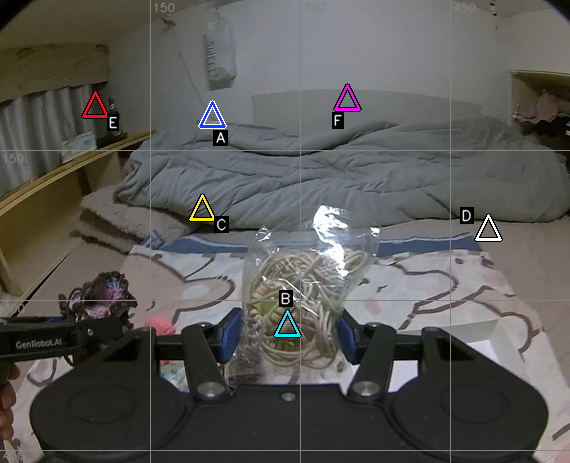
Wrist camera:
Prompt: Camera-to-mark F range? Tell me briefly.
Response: Mark F sits 106.0cm from the camera.

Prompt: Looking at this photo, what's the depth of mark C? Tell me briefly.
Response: In this image, the depth of mark C is roughly 76.9cm.

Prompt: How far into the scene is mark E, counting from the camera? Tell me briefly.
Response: From where the picture was taken, mark E is about 106.5cm away.

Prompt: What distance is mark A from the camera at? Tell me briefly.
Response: From where the picture was taken, mark A is about 117.2cm away.

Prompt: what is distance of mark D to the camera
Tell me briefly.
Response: Seen from the camera, mark D lies at a depth of 67.4cm.

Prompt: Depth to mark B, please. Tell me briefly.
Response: From the lens, mark B is about 11.8cm away.

